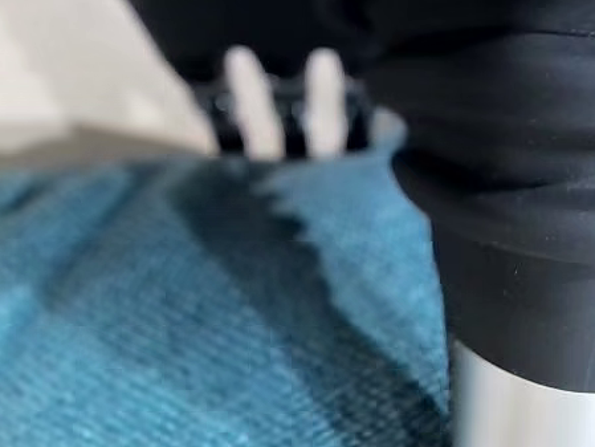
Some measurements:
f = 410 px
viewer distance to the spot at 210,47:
10.9 cm.
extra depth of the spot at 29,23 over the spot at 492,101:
10.4 cm.
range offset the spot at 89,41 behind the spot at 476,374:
10.0 cm.
